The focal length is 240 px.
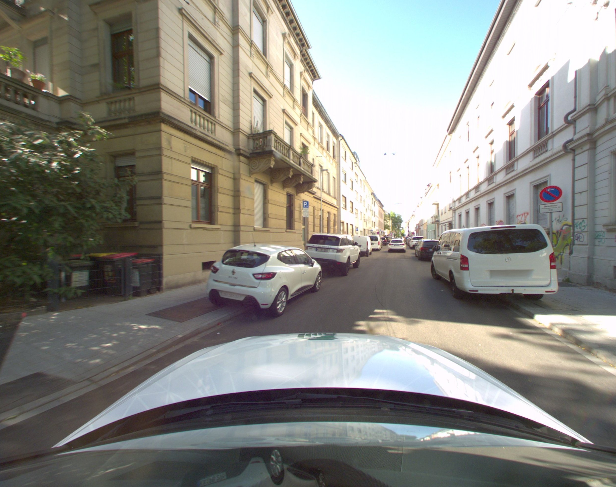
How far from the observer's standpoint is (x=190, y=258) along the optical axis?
7.52m

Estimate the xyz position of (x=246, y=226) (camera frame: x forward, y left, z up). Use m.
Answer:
(9.81, 2.50, 0.67)

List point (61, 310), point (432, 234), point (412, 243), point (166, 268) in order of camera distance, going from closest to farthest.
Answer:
point (61, 310)
point (166, 268)
point (412, 243)
point (432, 234)

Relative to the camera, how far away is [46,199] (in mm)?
4412

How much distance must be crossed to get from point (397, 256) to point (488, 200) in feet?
23.4

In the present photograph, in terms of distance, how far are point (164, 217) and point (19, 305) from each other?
3.21 metres

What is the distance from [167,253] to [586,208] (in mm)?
12395

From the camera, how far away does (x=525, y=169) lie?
10.3 metres

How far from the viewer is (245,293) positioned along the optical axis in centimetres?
485

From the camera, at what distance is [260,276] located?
487cm

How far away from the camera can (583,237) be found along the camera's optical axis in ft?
23.1

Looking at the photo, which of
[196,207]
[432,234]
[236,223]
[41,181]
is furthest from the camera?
[432,234]

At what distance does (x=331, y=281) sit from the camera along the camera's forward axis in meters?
9.20

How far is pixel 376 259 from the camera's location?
17.8 meters

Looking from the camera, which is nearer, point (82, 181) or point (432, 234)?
point (82, 181)

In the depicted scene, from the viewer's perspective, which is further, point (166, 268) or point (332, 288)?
point (332, 288)

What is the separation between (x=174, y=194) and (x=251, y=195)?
339cm

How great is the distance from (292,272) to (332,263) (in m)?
4.59

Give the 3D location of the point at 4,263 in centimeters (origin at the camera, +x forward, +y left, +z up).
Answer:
(433, 529, -35)

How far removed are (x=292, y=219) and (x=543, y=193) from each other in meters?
11.1

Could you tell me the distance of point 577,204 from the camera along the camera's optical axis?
729 centimetres

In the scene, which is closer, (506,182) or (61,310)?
(61,310)

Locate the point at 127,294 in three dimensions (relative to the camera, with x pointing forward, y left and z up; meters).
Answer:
(5.87, 4.33, -1.21)
